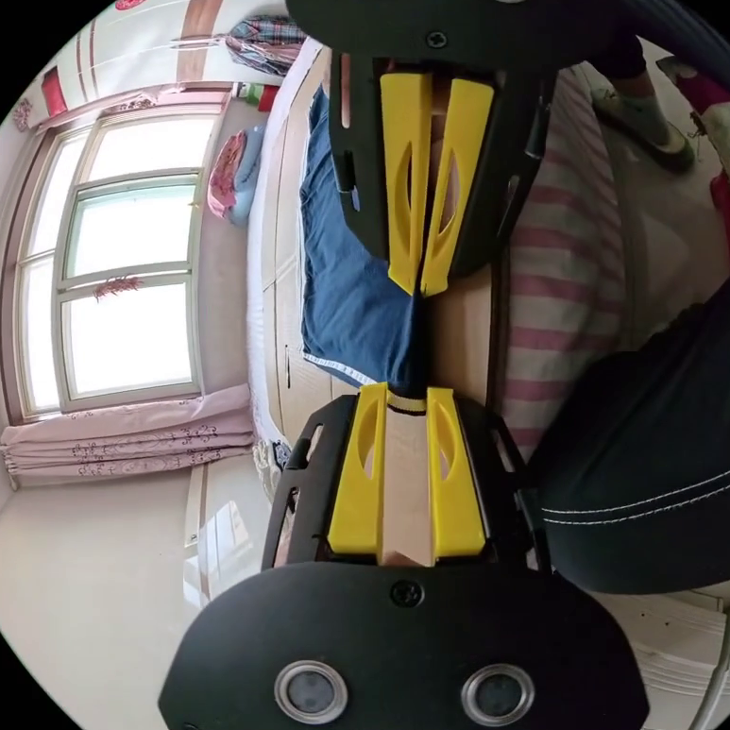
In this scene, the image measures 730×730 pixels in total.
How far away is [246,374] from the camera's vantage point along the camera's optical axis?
8.347ft

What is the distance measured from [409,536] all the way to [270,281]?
91.4 cm

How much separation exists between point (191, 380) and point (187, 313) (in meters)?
0.672

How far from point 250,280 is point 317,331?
1.799m

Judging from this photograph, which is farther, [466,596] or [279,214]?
[279,214]

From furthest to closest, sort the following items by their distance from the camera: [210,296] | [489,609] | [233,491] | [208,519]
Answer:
[210,296] > [233,491] > [208,519] > [489,609]

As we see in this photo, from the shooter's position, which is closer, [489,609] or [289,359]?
[489,609]

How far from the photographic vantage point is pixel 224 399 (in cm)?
234.2

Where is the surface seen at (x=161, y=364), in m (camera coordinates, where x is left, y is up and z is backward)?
(2.143, 0.056, -2.355)

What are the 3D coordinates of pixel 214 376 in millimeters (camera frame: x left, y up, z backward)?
(1497, -86, -2438)

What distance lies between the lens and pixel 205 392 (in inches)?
94.99

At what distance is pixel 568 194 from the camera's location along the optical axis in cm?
12.4

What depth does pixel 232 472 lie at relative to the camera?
2112 millimetres

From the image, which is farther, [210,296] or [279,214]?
[210,296]

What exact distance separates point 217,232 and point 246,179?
69.7 centimetres

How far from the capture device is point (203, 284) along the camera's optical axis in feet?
7.500

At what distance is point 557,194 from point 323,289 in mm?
283

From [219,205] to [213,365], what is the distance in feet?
4.773

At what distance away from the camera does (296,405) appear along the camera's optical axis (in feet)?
2.092

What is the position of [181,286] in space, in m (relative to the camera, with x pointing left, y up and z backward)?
(1.913, 0.834, -2.375)

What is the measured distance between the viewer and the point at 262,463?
1.006m

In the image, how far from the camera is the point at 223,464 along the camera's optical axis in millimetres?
2226

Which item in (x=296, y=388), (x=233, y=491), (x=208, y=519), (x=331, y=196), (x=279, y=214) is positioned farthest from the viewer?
(x=233, y=491)
